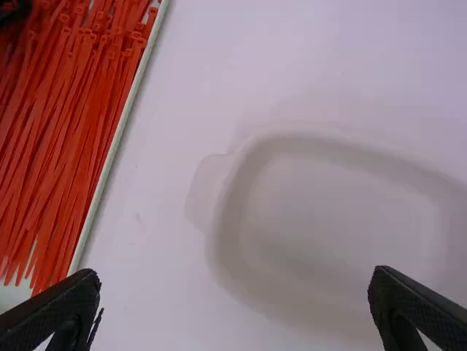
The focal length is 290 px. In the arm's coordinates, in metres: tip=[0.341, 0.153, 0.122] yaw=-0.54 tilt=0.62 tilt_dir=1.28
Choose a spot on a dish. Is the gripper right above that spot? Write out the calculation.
Dish: pixel (336, 211)
Where the gripper would land: (268, 245)
Gap right in the picture ≈ 0.057 m
Gap up in the picture ≈ 0.028 m
Picture right, in the arm's axes = (cos(yaw), sin(yaw)) = (cos(-0.54), sin(-0.54)) = (0.858, -0.514)
Picture up, in the arm's axes = (-sin(yaw), cos(yaw)) = (0.514, 0.858)
Move = gap right × picture right + gap up × picture up = 0.057 × (0.858, -0.514) + 0.028 × (0.514, 0.858) = (0.063, -0.005) m
New position = tip + move = (0.341, 0.153) + (0.063, -0.005) = (0.404, 0.148) m
Distance to move = √(0.063² + (-0.005)²) = 0.063 m
Lined up (within 0.02 m)? 0.063 ≥ 0.02, so no
